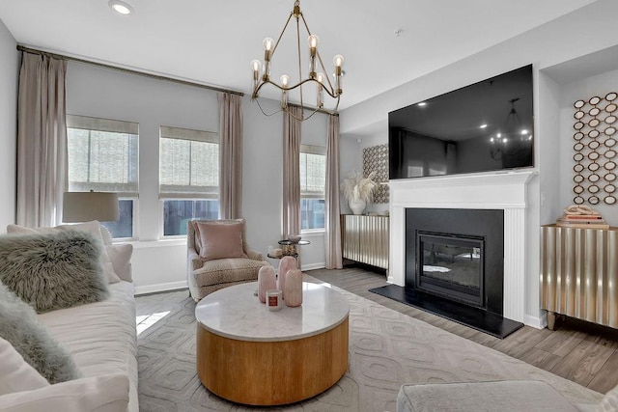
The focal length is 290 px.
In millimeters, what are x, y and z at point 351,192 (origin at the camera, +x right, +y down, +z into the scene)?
(715, -230, 4910)

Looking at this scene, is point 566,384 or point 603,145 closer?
point 566,384

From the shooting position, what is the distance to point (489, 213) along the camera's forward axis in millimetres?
2971

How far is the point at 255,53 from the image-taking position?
316 cm

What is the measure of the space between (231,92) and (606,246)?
14.4ft

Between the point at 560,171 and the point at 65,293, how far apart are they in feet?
13.8

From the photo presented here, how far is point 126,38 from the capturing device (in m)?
2.84

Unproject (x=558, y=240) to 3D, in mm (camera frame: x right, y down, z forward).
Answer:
(2188, 305, 2529)

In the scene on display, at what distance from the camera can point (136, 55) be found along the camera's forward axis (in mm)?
3186

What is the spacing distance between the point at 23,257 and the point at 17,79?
2517mm

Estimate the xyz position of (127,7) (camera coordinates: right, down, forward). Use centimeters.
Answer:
(-149, -164, 237)

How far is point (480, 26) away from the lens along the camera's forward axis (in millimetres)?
2639

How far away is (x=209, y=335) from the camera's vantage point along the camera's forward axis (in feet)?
5.41

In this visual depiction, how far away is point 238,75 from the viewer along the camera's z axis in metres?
3.68

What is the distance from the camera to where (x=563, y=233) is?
8.20 ft

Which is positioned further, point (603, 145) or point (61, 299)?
point (603, 145)

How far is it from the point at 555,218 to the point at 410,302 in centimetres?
167

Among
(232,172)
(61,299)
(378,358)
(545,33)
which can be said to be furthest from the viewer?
(232,172)

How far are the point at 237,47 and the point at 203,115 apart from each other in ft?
4.14

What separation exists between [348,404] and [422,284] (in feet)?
7.84

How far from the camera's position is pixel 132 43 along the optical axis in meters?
2.95

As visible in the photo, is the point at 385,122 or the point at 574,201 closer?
the point at 574,201

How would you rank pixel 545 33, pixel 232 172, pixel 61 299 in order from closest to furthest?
pixel 61 299
pixel 545 33
pixel 232 172
